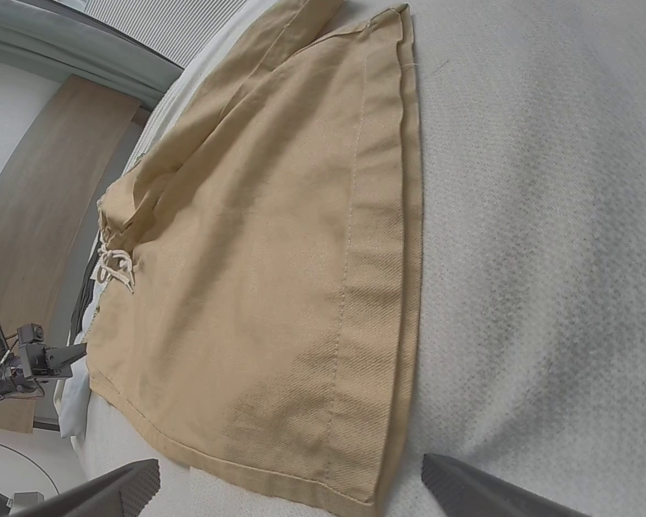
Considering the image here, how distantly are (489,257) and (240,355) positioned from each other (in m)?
0.106

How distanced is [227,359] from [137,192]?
230mm

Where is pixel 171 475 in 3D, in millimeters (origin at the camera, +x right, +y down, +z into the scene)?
(-92, 129, 126)

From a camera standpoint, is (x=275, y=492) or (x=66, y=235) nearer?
(x=275, y=492)

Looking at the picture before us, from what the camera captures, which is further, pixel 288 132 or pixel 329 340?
pixel 288 132

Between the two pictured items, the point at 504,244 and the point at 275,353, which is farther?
the point at 275,353

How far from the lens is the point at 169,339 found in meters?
0.173

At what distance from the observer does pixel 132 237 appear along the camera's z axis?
30.0 centimetres

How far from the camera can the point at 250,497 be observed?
84 millimetres

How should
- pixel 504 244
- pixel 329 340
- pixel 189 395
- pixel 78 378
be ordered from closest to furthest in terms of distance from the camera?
pixel 504 244 < pixel 329 340 < pixel 189 395 < pixel 78 378

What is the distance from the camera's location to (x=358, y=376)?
0.262 feet

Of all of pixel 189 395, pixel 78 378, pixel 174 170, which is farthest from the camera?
pixel 78 378

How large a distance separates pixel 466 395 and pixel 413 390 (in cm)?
1.5

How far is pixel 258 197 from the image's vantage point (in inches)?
6.33

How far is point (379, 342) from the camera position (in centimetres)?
8.0

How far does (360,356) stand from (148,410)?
181 millimetres

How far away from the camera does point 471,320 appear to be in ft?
0.216

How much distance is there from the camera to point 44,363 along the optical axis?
0.864 feet

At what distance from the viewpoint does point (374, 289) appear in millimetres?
88

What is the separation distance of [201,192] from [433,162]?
0.632ft

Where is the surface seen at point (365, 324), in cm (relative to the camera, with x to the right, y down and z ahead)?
(1.3, 2.0, 8.6)

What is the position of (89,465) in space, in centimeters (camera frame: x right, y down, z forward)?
(-35.4, 29.7, 26.9)

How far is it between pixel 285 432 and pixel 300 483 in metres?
0.019
